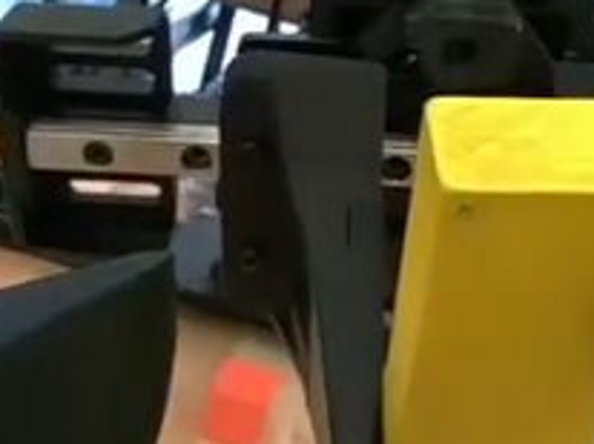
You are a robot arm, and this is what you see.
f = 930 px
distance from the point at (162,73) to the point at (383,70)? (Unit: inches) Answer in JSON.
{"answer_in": 1.8}
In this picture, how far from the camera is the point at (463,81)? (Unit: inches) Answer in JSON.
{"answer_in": 7.3}
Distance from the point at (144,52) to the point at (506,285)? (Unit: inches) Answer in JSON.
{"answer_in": 4.3}
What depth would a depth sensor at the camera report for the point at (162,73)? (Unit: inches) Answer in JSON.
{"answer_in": 7.3}
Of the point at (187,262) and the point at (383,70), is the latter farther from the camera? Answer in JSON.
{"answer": false}
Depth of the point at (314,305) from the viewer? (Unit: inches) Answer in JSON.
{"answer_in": 5.6}
